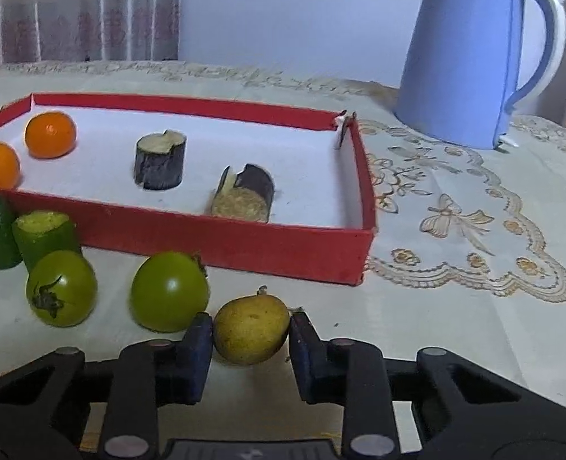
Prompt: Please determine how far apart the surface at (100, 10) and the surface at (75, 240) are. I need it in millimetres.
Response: 1188 millimetres

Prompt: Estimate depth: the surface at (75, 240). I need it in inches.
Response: 7.7 inches

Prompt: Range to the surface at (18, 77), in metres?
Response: 0.539 metres

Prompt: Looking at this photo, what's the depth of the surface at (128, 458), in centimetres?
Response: 5.3 centimetres

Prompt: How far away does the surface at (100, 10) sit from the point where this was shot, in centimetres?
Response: 106.4 centimetres

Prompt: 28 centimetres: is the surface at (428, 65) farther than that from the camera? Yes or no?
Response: yes

